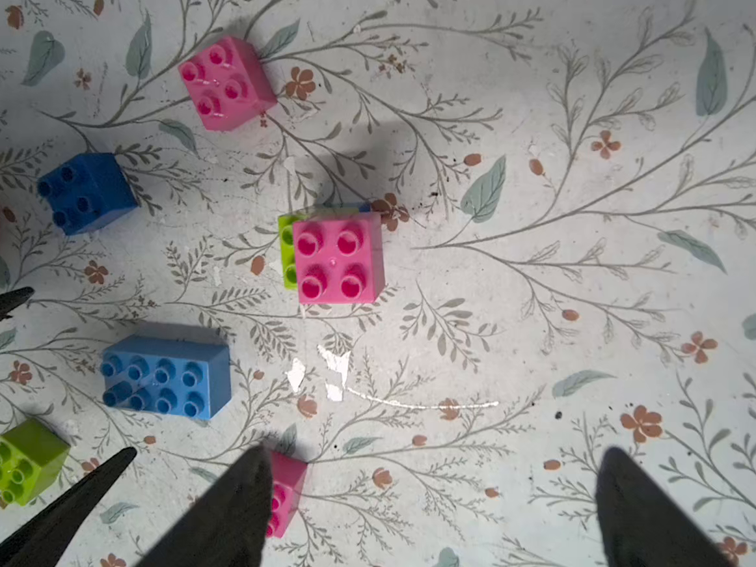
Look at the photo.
In this photo, the way the pink brick at column 225, row 81 must go, left or right, to reach the lime green brick at column 30, row 452 is left.
As the camera sees it, getting the pink brick at column 225, row 81 to the pink square at column 285, row 469 takes a move of 1.3 centimetres right, 19.1 centimetres down and 4.2 centimetres forward.
For the pink brick at column 225, row 81 versus the lime green brick at column 30, row 452 in the camera frame, the vertical direction is up.
